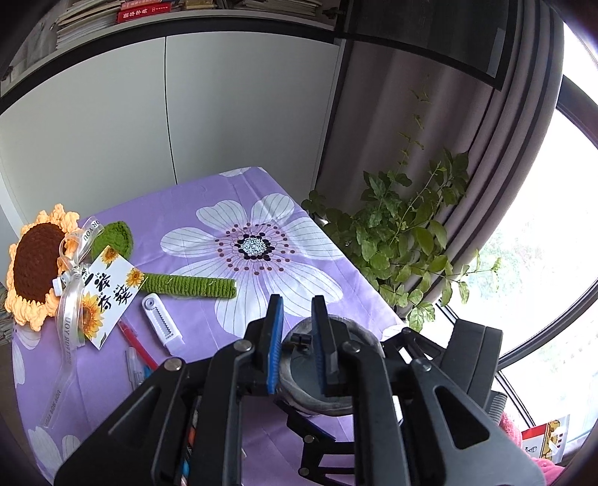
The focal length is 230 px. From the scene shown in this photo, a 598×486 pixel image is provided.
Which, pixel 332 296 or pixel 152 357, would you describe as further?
pixel 332 296

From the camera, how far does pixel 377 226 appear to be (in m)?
0.54

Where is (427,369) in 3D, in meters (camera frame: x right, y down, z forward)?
(0.046, 0.046, 0.065)

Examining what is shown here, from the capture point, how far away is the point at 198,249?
0.30m

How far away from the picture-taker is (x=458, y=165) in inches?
18.96

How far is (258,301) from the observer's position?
0.26 m

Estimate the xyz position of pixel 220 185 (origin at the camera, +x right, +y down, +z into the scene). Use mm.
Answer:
(-149, -110, 405)

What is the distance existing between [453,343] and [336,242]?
554 millimetres

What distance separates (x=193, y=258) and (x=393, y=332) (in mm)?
277

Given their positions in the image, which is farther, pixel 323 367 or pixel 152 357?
pixel 152 357

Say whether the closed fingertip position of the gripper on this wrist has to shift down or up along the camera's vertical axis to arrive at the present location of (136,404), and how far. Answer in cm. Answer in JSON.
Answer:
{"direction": "down", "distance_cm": 1.7}

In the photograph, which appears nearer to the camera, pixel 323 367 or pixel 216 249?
pixel 323 367

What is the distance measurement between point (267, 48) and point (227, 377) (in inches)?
26.99

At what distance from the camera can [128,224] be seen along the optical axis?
0.996ft

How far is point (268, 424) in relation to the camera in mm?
166

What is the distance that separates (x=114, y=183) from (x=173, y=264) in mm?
419

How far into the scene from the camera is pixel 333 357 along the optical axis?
8.0 cm

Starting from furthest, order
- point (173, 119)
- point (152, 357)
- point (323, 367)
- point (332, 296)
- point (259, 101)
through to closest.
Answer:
point (259, 101) > point (173, 119) > point (332, 296) > point (152, 357) > point (323, 367)

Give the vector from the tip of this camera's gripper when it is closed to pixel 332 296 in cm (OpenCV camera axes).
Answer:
(4.1, 3.1, 15.1)

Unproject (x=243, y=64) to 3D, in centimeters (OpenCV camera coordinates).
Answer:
(-14.7, -46.7, 44.8)

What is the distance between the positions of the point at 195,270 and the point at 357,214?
40.8 centimetres

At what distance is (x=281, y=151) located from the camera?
739mm

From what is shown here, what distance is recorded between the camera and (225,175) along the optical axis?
1.405 ft

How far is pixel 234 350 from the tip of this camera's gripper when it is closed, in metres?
0.06

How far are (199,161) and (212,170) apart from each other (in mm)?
55

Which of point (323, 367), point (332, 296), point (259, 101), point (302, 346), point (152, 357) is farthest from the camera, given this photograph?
point (259, 101)

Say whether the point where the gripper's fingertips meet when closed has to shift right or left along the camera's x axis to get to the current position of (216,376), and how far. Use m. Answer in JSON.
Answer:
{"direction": "left", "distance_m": 0.028}
